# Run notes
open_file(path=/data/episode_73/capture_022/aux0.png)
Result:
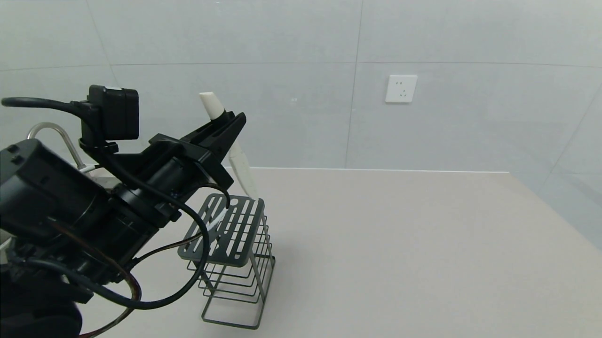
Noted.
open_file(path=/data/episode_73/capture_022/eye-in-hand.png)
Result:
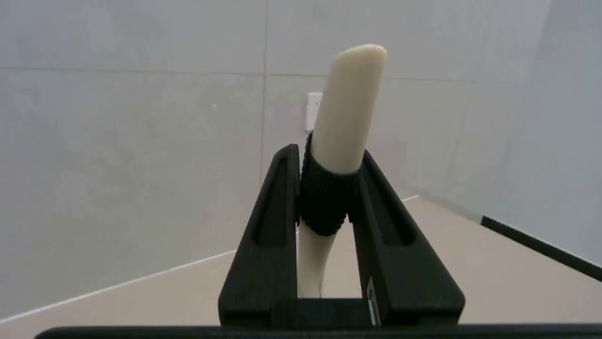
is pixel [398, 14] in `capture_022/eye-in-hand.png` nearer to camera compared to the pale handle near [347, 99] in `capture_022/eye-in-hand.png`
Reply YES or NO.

NO

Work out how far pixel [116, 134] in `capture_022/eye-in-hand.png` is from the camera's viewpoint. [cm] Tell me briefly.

Around 49.4cm.

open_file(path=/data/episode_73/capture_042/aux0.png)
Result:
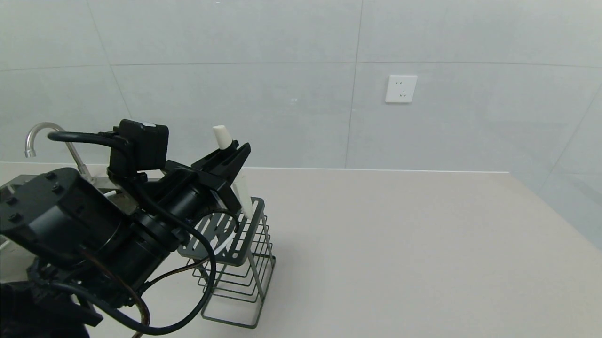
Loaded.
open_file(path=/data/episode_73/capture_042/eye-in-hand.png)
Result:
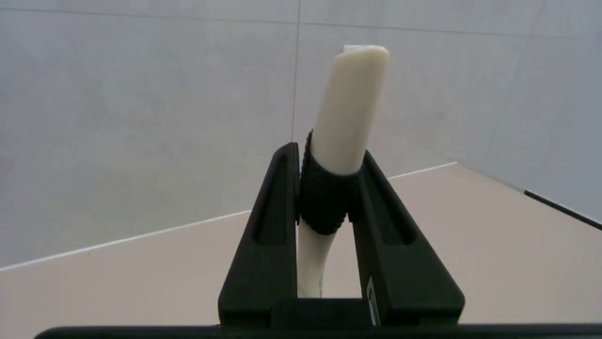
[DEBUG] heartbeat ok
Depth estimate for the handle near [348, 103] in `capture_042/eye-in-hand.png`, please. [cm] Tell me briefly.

That's 8.7cm.

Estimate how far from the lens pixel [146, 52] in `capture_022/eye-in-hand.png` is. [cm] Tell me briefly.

It's roughly 48.1cm from the lens.

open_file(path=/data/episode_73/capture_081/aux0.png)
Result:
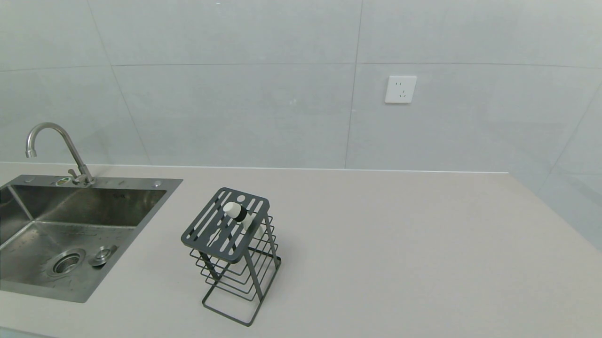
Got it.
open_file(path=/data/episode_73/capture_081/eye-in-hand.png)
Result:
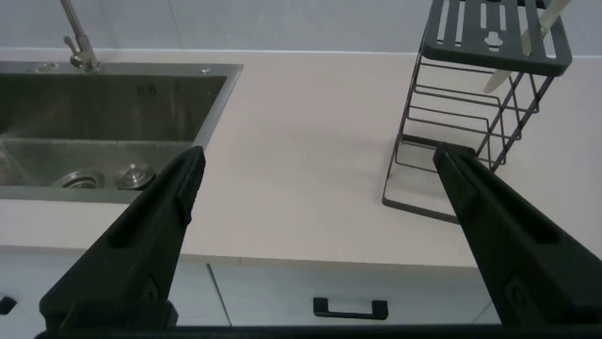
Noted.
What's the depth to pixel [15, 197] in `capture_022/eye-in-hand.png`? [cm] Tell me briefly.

About 44.6cm from the camera.

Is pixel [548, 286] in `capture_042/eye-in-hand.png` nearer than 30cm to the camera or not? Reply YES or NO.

NO

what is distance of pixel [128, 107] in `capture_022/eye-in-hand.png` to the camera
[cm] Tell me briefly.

Maybe 49.1cm.

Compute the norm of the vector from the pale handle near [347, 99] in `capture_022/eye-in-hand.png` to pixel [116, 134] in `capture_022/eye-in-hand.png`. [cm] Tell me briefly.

Roughly 51.6cm.

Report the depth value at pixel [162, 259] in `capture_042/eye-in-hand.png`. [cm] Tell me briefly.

It's roughly 55.9cm from the lens.

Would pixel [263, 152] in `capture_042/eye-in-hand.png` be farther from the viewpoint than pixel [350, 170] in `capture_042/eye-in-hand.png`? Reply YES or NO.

YES

